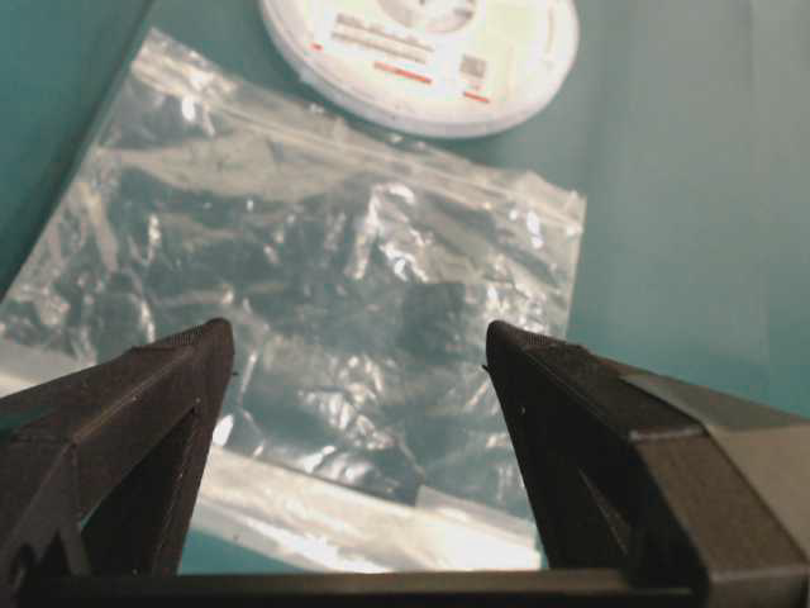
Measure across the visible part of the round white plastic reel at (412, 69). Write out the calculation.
True size ~ 15.1 cm
Edge pixels: (295, 69), (570, 69)
Apparent size = 570 - 295 = 275 px
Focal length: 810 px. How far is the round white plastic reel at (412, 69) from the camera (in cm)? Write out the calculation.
Distance = focal length * true size / apparent size = 810 * 15.1 / 275 = 44.5 cm
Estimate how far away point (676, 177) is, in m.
0.43
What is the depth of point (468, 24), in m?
0.44
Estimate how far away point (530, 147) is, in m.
0.42
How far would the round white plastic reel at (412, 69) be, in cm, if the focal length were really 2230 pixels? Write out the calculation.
Distance = focal length * true size / apparent size = 2230 * 15.1 / 275 = 122.4 cm
